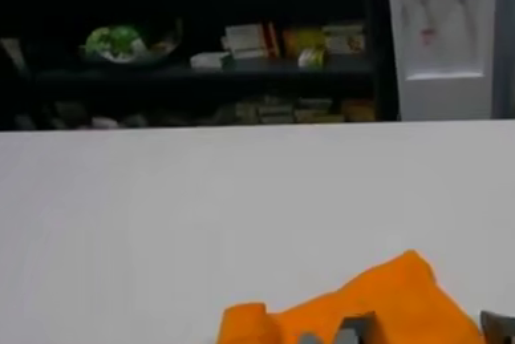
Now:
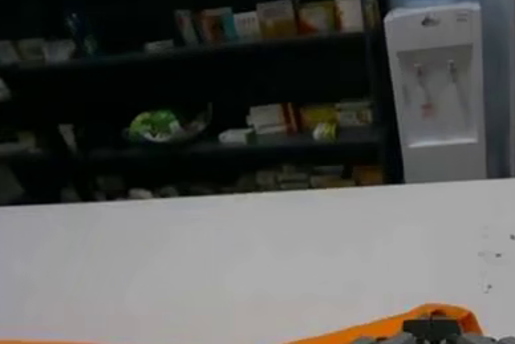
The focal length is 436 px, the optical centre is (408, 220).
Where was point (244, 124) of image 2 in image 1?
[220, 47]
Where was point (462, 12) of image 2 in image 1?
out of view
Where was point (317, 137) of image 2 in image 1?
[303, 65]
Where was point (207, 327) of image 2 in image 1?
[122, 330]
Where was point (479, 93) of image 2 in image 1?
[490, 18]
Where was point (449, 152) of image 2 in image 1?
[451, 87]
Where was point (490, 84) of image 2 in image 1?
[500, 10]
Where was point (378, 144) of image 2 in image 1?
[372, 75]
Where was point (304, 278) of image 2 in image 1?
[272, 255]
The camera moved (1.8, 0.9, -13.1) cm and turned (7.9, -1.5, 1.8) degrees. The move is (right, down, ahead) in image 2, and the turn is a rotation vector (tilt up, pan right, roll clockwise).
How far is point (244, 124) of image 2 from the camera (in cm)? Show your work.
Match in image 1: (220, 47)
Lens distortion: small
With the camera's turn undone = (220, 47) rotated by (-7.9, 1.5, -1.8) degrees = (237, 120)
Parallax in x = 237 - 244 = -7 px, too small to triangulate
Depth by eye ≈ 197.5 cm
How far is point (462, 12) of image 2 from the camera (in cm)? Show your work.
Match in image 1: out of view, so can't triangulate
Depth by eye ≈ 129.5 cm
